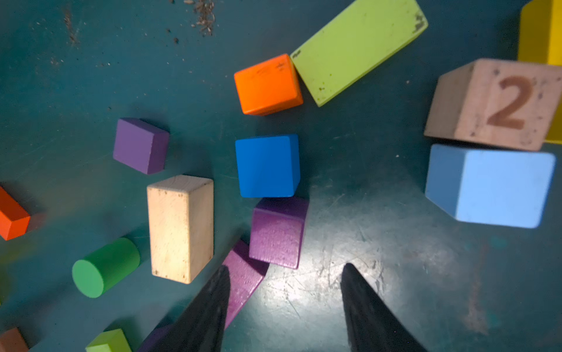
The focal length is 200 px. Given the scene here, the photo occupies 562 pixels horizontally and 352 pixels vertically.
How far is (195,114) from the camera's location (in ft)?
0.450

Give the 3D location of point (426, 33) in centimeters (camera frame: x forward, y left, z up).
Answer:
(10.2, -7.6, 6.4)

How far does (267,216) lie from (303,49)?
0.271 feet

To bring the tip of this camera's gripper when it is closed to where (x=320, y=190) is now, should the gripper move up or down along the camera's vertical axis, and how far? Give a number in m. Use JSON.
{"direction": "up", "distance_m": 0.037}

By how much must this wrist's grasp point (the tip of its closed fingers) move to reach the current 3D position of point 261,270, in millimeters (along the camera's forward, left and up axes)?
(38, 13, -13)

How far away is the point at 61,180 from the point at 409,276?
0.285 meters

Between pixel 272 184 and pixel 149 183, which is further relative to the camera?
pixel 149 183

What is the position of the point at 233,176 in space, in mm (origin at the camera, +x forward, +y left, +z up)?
(138, 33, -6)

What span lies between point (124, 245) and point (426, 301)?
0.736ft

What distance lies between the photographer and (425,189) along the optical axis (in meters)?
0.114

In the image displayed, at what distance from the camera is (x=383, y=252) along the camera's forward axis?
0.408 feet

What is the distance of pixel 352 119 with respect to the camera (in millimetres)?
116

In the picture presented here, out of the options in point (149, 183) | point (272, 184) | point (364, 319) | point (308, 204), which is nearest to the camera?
point (364, 319)

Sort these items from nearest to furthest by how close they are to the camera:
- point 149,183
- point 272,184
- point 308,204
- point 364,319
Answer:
1. point 364,319
2. point 272,184
3. point 308,204
4. point 149,183

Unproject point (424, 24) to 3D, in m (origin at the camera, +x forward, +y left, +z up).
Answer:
(0.090, -0.066, 0.061)

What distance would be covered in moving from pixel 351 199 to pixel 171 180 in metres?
0.118

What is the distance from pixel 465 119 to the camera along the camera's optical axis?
0.080 metres

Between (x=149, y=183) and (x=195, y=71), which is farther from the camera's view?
(x=149, y=183)

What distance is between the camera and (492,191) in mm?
81

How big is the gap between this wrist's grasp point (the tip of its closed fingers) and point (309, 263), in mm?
47

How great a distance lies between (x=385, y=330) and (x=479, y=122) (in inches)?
3.20

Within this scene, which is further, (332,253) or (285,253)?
(332,253)

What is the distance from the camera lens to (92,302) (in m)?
0.191

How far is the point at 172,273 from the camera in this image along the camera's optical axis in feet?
0.416

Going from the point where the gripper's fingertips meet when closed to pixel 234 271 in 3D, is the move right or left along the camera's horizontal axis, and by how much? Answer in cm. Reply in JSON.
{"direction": "left", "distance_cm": 3.1}

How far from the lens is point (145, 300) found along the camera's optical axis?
0.575ft

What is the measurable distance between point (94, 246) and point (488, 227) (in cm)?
29.6
